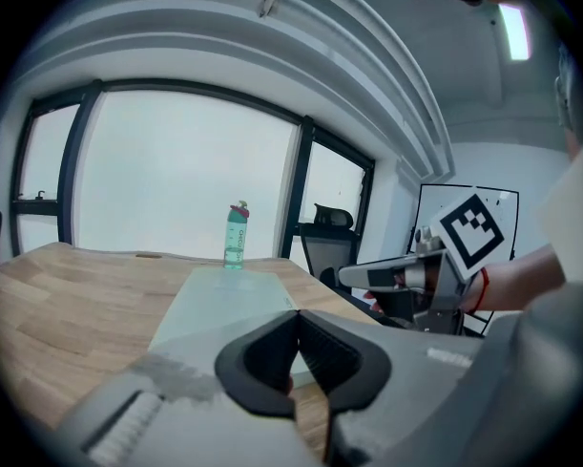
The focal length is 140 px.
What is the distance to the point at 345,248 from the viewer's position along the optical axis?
39.18 inches

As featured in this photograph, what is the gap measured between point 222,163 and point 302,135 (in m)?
0.612

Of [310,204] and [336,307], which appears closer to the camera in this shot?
[336,307]

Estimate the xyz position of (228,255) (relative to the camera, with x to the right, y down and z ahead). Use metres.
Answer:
(-0.240, 0.083, 0.519)

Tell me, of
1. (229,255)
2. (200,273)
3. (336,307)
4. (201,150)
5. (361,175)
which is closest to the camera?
(200,273)

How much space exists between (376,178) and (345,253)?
97.7cm

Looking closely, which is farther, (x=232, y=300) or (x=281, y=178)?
(x=281, y=178)

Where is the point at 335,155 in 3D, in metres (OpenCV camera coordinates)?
(0.399, -0.718, 1.190)

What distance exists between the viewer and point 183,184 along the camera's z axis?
750mm

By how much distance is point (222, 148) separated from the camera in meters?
0.814

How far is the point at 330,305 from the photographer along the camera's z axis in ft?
1.334

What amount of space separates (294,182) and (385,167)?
1030 millimetres

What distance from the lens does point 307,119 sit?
93.9 cm

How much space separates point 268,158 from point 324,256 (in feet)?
2.590

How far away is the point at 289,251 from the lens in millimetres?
1085

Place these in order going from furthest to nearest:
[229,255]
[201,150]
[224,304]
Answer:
1. [201,150]
2. [229,255]
3. [224,304]

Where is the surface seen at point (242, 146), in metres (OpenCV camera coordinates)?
(-0.331, -0.592, 0.868)

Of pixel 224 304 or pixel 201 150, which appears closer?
pixel 224 304

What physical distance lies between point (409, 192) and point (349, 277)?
184.9 centimetres

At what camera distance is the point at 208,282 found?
1.010 ft

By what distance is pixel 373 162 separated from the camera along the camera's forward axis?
4.478ft

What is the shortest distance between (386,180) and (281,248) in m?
1.233

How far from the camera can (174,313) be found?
184 millimetres
